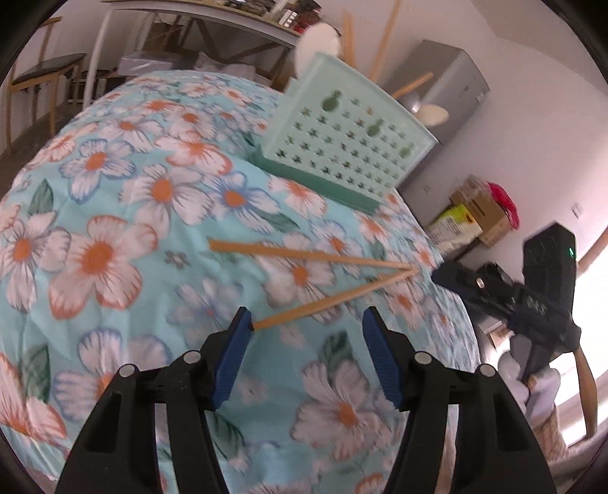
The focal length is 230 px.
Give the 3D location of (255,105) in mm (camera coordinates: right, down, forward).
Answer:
(-80, -246, 319)

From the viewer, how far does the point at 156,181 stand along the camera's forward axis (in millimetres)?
133

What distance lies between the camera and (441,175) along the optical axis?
6.051ft

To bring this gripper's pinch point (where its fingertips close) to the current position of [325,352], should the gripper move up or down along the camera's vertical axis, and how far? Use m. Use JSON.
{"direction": "down", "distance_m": 0.024}

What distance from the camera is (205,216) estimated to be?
0.143 meters

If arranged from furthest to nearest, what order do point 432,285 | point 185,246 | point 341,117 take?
point 432,285 > point 341,117 > point 185,246

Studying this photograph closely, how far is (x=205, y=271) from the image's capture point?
4.82 inches

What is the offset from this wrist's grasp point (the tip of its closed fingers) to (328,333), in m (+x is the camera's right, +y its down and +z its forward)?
(0.016, 0.015, 0.012)

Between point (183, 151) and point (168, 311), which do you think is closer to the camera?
point (168, 311)

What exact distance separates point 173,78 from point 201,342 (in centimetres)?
42.2

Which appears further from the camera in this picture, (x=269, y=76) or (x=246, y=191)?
(x=269, y=76)

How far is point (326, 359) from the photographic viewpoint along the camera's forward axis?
0.132 meters

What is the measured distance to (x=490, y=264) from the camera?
1235 millimetres

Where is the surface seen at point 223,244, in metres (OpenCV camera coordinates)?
(-0.049, -0.007, 0.136)

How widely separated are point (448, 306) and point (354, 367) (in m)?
0.204

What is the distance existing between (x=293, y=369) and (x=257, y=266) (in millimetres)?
66

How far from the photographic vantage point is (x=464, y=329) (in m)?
0.253

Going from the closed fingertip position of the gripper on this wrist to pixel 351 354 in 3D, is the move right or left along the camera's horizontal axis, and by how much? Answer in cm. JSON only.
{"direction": "right", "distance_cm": 3.1}

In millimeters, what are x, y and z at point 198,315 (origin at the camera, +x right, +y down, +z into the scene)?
(-52, 29, 106)

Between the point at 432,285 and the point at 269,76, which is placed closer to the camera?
the point at 432,285

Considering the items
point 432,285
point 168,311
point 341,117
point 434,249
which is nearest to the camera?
point 168,311

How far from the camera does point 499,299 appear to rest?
124 millimetres

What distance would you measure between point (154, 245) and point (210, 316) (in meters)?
0.052

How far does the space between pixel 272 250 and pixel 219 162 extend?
0.093 m

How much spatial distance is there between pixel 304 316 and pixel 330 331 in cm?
2.0

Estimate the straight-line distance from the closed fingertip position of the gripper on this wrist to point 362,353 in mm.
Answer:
53

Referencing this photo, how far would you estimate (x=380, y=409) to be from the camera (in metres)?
0.127
